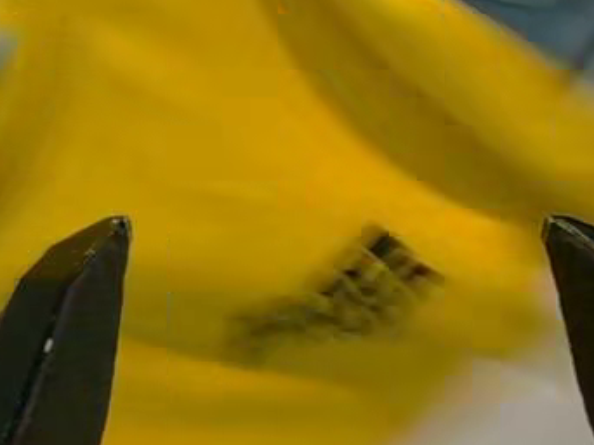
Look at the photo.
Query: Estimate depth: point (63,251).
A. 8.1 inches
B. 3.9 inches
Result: B
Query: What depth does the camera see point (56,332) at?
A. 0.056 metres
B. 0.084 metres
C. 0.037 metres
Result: B
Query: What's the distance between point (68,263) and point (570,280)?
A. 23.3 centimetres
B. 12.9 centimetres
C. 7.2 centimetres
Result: C
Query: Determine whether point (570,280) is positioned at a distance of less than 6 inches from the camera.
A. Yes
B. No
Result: A
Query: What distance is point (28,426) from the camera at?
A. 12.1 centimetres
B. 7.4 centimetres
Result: B
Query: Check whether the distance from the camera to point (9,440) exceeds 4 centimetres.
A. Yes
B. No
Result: A
